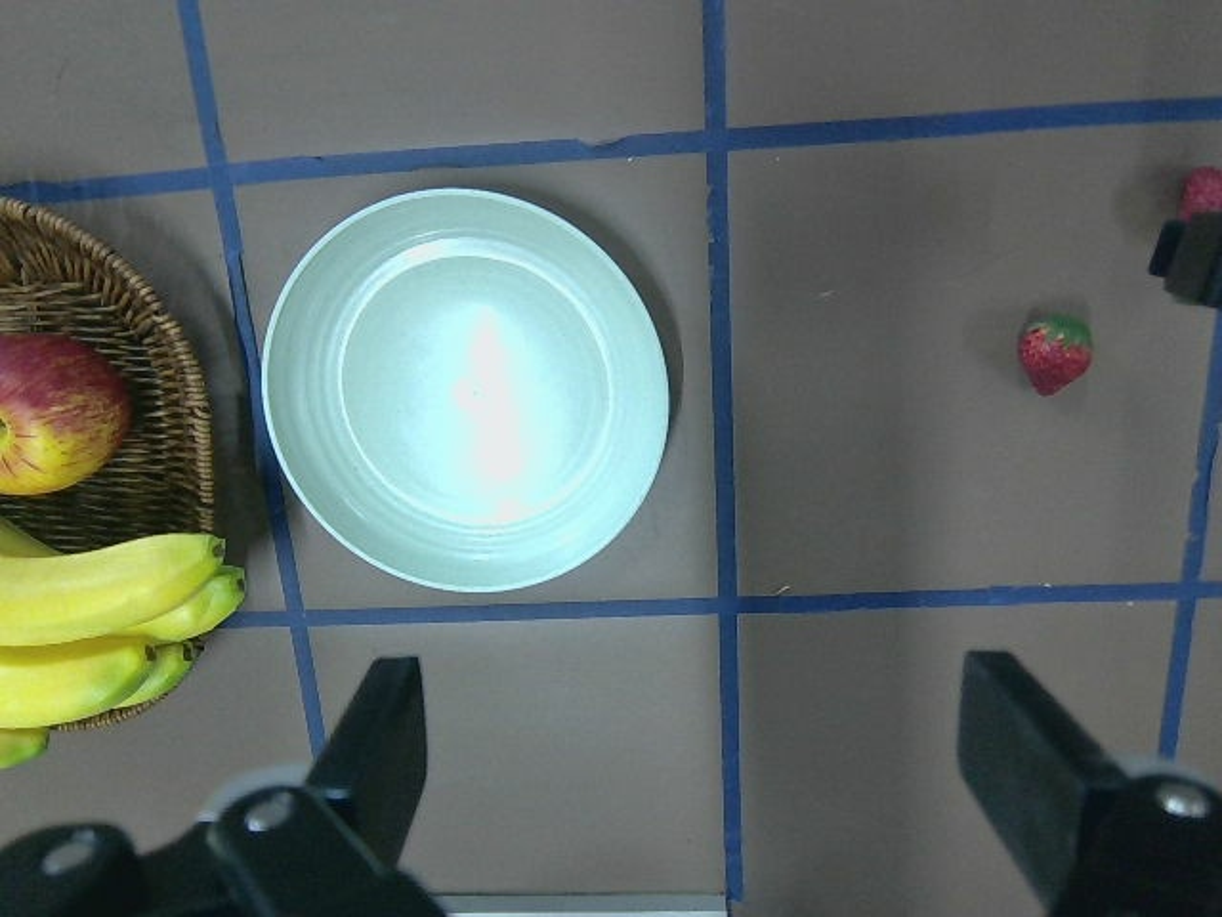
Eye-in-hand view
Query: how wide would u say the plate is
No need to be exact. Don't use digits.
Result: Twenty centimetres
Query: Distance of the plate from the lens? No need to be exact. Don't use digits.
Result: Forty-five centimetres
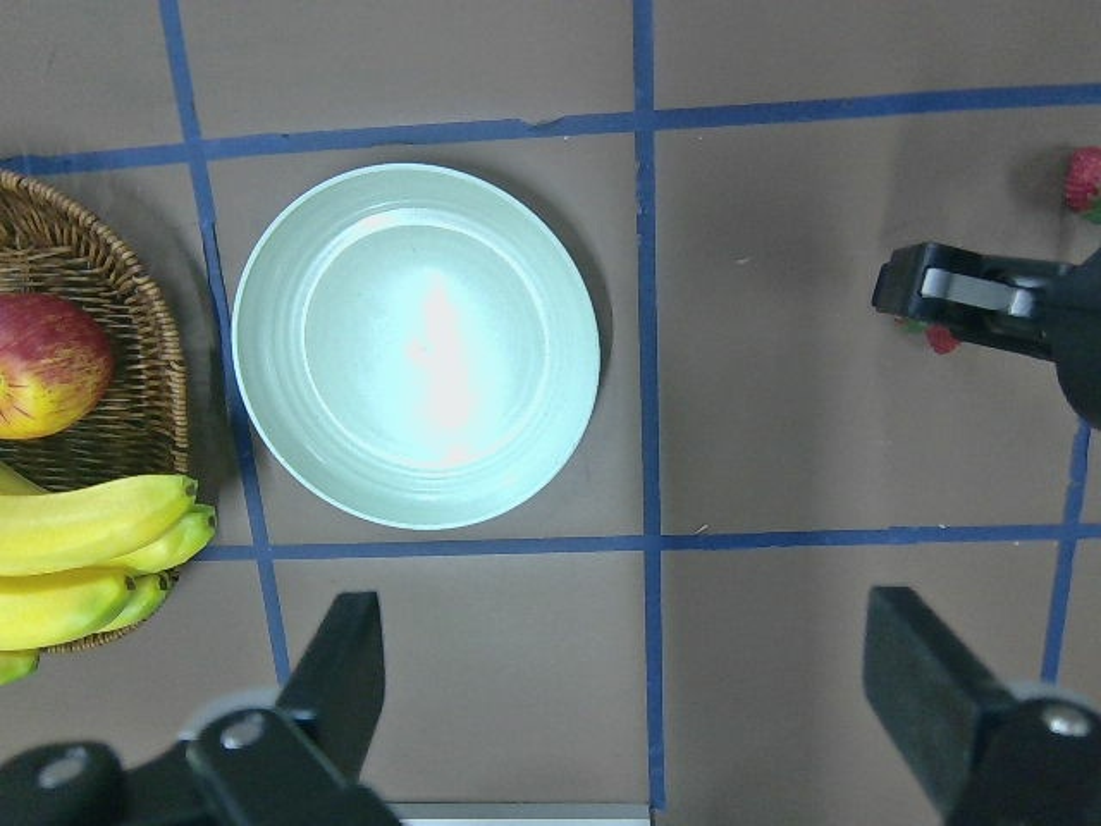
Query: how wide would u say the pale mint-green plate is
No need to be exact. Don't use digits.
Result: Twenty centimetres
Query: Distance of the pale mint-green plate from the lens? No need to be exact. Don't use digits.
Result: Forty-four centimetres
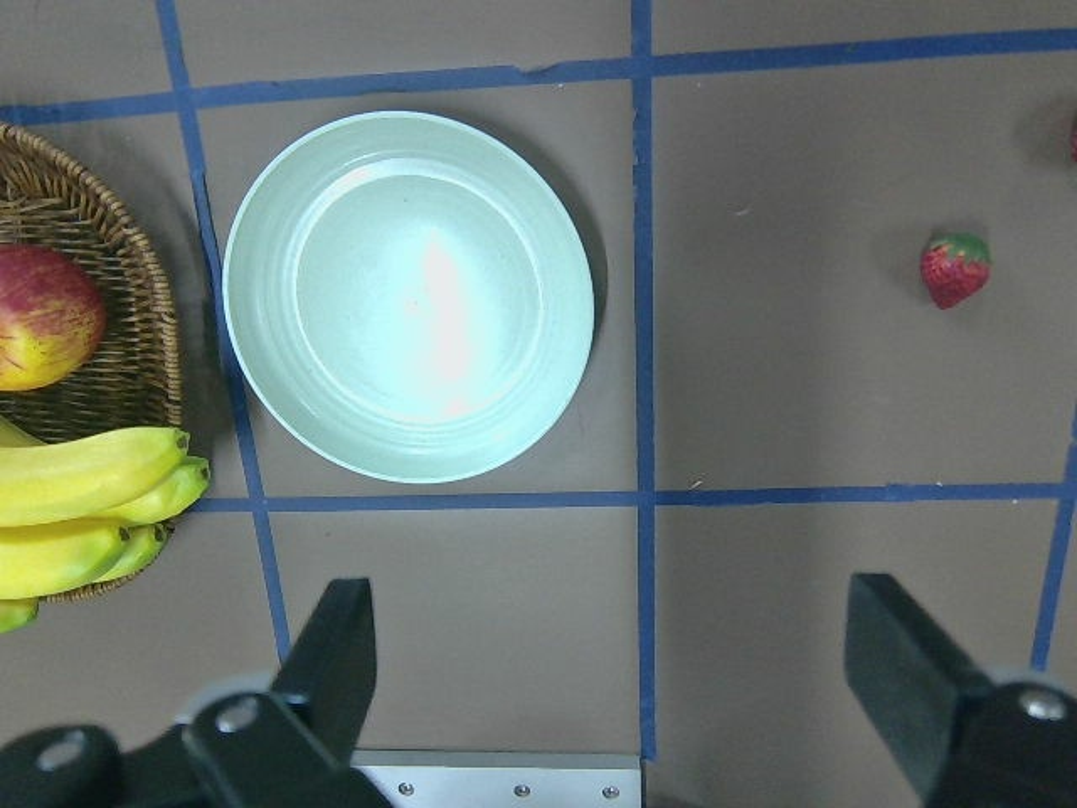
Query: Distance of the pale mint-green plate from the lens? No need to be exact. Don't use digits.
Result: Forty-three centimetres
